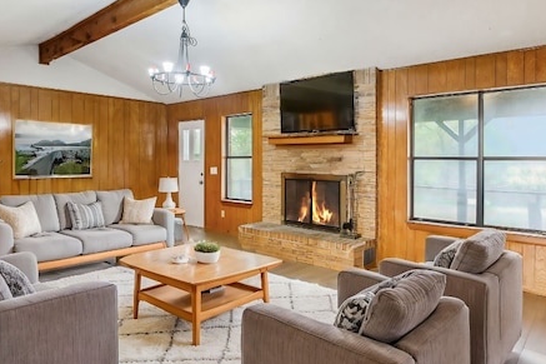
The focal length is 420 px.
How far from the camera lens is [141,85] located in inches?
284

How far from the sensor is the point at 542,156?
393 centimetres

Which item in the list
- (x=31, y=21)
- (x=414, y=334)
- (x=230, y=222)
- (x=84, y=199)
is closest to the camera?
(x=414, y=334)

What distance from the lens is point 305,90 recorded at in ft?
18.3

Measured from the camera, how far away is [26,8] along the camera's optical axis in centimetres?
408

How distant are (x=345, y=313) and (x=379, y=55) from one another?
12.0 feet

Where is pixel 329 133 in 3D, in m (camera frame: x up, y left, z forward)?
(0.64, -0.74, 5.33)

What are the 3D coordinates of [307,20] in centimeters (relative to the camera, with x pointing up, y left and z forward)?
(167, -37, 423)

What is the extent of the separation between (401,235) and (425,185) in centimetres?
66

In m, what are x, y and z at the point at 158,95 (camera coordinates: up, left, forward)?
(1.57, 2.07, 7.63)

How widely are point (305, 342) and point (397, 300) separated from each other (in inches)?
15.1

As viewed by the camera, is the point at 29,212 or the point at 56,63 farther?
the point at 56,63

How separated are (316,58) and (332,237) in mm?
2224

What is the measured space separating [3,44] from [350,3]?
472 centimetres

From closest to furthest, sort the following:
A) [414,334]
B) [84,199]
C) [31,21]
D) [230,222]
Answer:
[414,334] → [31,21] → [84,199] → [230,222]

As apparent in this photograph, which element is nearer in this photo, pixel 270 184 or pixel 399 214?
pixel 399 214

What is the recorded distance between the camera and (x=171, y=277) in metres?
3.10

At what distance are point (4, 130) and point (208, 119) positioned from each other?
2.96 meters

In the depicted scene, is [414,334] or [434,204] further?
[434,204]

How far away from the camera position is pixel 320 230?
5.59 metres

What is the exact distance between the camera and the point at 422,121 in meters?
4.77

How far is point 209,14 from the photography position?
14.7 ft

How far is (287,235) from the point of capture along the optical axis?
17.7 ft
